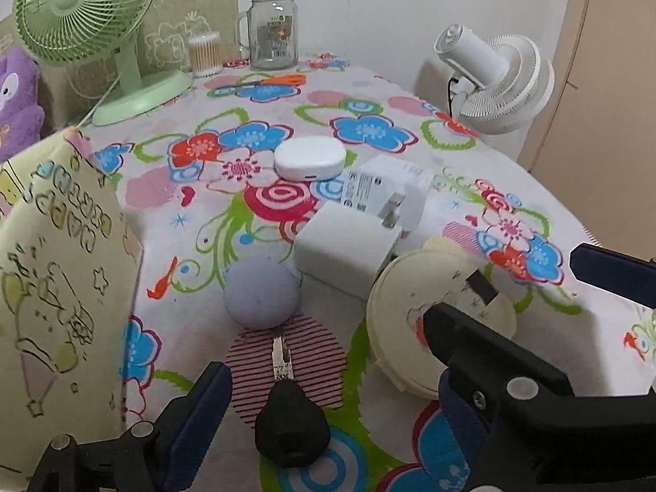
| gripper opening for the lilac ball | 1.5 in |
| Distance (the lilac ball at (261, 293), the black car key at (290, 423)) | 2.5 in |
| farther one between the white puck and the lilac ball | The white puck |
